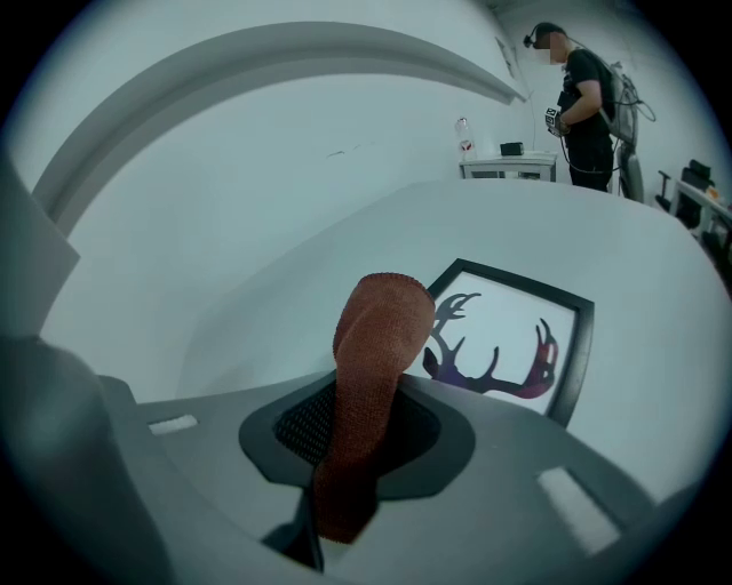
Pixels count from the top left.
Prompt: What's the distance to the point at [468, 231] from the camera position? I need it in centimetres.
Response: 24.1 cm

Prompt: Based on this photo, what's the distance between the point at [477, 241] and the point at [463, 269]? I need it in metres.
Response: 0.070 m

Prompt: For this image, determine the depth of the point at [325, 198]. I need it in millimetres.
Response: 580 mm

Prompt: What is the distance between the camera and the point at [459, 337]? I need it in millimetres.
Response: 124 mm

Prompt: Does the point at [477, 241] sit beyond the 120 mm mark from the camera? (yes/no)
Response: Yes

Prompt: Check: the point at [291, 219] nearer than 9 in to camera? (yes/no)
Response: No

